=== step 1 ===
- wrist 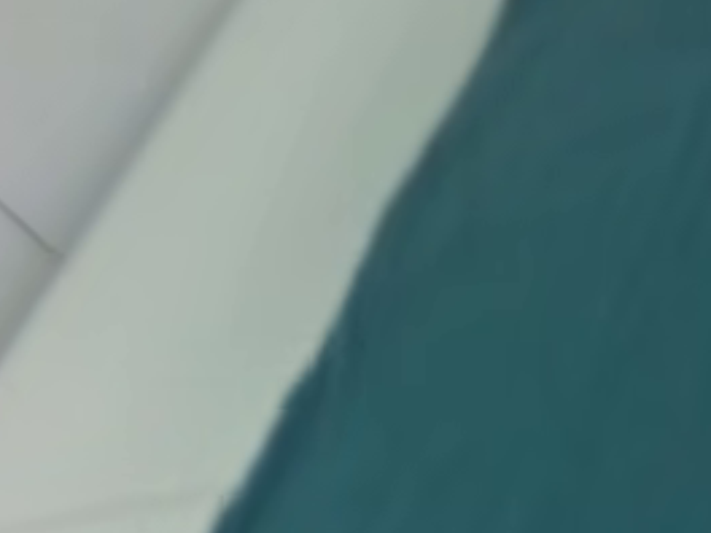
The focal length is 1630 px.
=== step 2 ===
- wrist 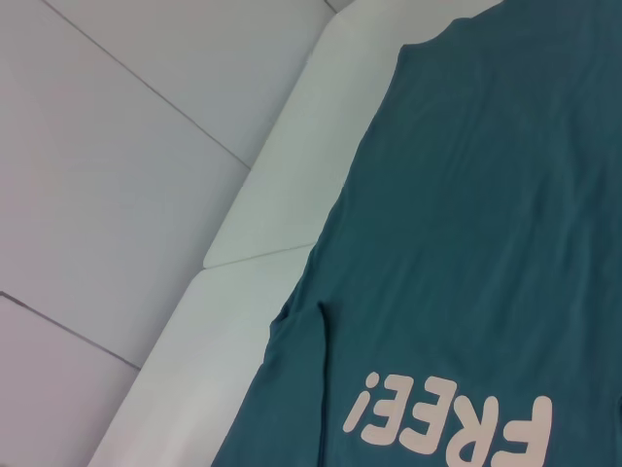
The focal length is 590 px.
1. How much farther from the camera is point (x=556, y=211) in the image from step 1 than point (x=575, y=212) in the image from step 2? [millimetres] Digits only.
179
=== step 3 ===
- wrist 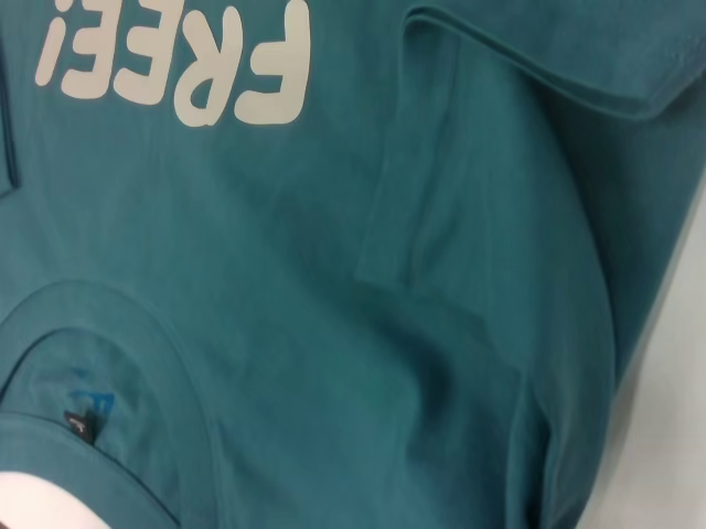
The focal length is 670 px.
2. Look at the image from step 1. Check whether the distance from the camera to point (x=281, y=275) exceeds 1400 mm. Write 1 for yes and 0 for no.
0
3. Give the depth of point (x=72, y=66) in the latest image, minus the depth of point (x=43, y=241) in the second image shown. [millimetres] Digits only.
-512
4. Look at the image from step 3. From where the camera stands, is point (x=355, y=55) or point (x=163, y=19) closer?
point (x=355, y=55)
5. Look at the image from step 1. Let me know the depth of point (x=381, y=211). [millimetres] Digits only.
710
